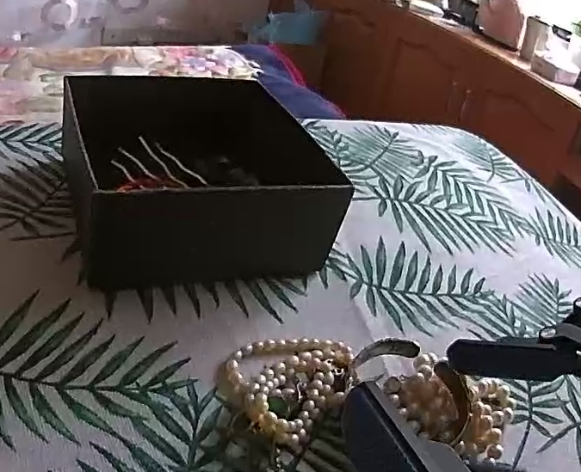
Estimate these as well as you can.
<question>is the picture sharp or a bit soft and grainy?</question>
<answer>a bit soft and grainy</answer>
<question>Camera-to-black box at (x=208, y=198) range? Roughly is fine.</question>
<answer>223 mm</answer>
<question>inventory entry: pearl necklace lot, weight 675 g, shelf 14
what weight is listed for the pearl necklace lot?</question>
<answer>the listed weight is 675 g.</answer>
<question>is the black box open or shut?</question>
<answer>open</answer>
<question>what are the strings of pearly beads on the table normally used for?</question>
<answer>they're normally worn as jewelry.</answer>
